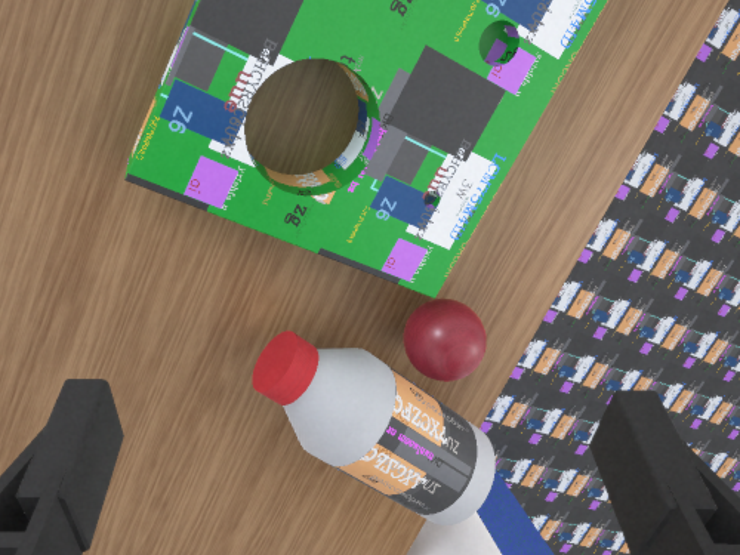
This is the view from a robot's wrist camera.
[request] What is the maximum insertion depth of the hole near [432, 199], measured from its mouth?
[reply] ~0.4cm
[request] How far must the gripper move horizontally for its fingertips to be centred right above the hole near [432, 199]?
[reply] ~7.0cm
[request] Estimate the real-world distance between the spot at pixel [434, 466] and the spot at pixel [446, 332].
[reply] ~6.3cm
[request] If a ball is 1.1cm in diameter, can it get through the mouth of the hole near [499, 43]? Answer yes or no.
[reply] yes
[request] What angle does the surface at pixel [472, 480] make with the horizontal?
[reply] ~26 deg
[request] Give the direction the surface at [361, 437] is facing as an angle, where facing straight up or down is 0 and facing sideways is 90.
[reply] ~5 deg
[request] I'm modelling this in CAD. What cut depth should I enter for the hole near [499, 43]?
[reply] ~0.9cm
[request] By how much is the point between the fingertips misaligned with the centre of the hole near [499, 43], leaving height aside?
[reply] ~11.3cm
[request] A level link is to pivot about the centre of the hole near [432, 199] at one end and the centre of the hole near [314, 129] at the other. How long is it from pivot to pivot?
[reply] ~6.0cm
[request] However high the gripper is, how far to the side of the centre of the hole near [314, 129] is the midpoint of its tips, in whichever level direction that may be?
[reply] ~3.8cm
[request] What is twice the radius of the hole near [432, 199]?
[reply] ~0.8cm
